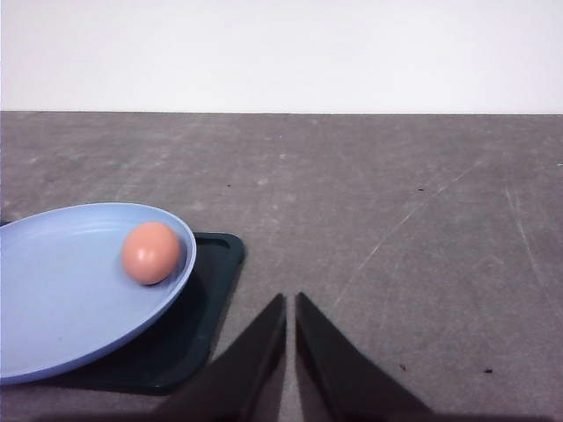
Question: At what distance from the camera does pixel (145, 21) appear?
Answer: Pixel (145, 21) lies at roughly 25.6 inches from the camera.

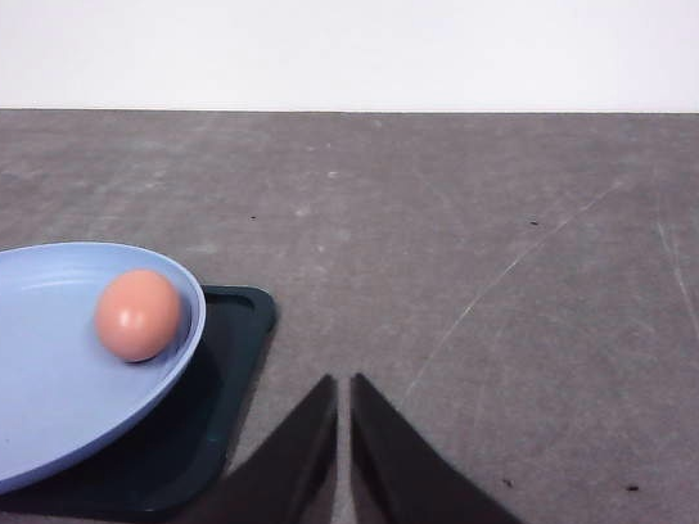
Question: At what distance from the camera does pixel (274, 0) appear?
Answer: Pixel (274, 0) lies at roughly 25.4 inches from the camera.

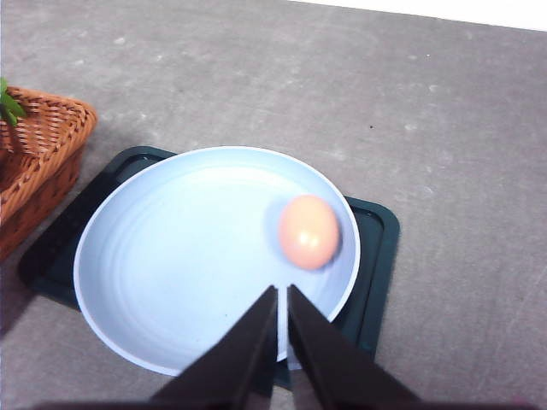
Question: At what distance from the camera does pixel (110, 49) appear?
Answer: Pixel (110, 49) lies at roughly 20.4 inches from the camera.

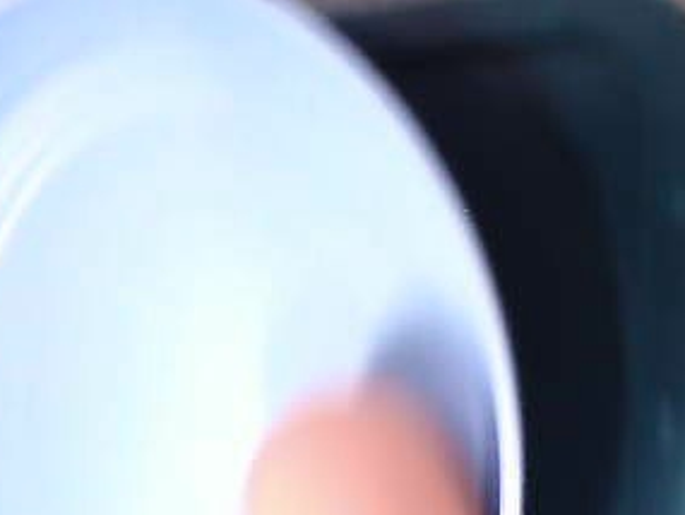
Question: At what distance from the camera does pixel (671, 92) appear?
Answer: Pixel (671, 92) lies at roughly 7.1 inches from the camera.

